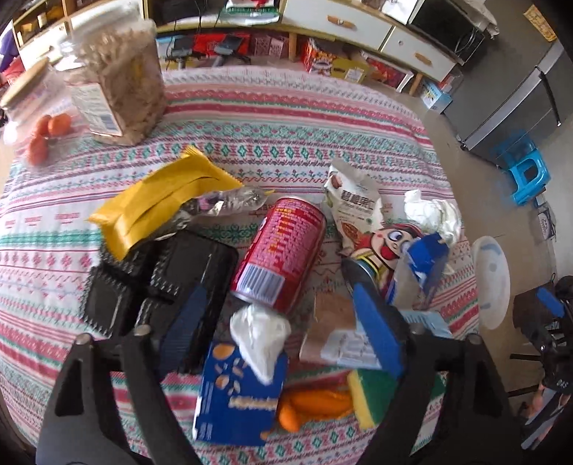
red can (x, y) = (281, 251)
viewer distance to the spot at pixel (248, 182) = 20.8 cm.
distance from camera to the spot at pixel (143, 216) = 12.0 cm.
